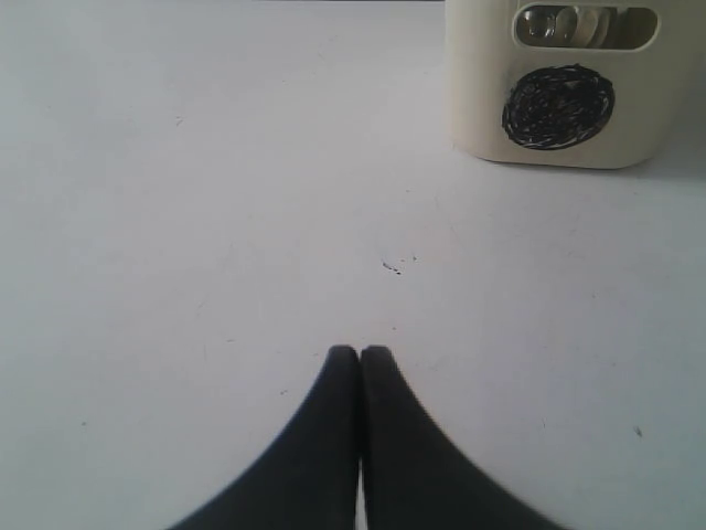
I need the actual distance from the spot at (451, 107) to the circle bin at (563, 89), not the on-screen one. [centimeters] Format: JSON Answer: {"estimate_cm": 7.9}
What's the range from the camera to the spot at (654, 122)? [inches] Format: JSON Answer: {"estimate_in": 14.1}
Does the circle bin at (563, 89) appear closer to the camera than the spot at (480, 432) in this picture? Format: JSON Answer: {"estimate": false}
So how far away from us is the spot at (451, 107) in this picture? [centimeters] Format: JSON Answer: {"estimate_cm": 39.9}
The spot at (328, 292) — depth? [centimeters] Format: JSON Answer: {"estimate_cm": 32.1}
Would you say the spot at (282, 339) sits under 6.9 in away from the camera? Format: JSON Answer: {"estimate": false}
